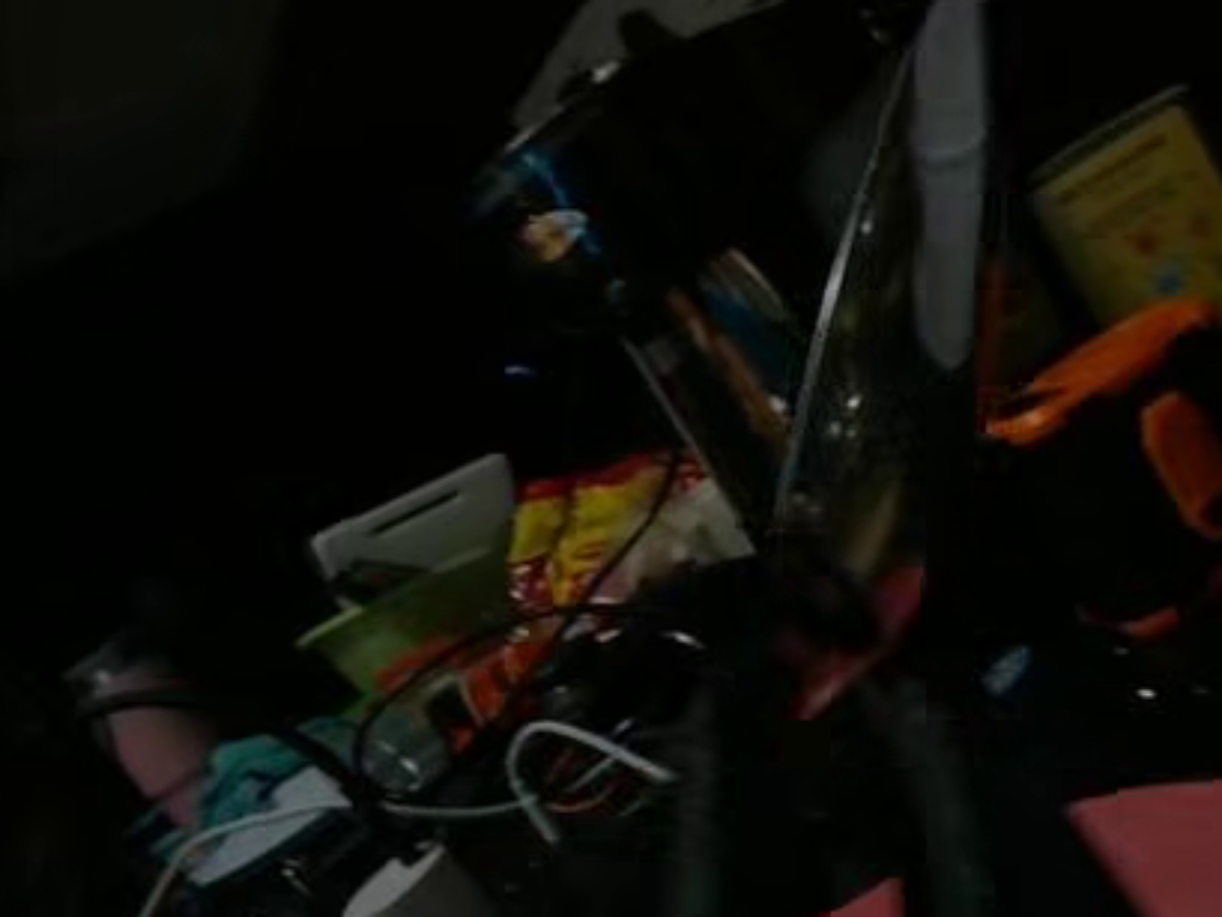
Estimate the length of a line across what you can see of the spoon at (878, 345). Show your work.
Physical size ≈ 1.6 cm
Edge pixels: (816, 331), (973, 368)
Size in the image = √((973 - 816)² + (368 - 331)²) = 161 px
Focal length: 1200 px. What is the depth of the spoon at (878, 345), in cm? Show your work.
Depth = focal length · physical size / size in the image = 1200 · 1.6 / 161 = 11.9 cm
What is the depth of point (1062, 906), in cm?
7.5
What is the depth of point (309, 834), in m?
0.80
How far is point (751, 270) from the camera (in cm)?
43.2
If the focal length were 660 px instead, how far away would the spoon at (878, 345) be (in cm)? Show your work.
Depth = focal length · physical size / size in the image = 660 · 1.6 / 161 = 6.6 cm
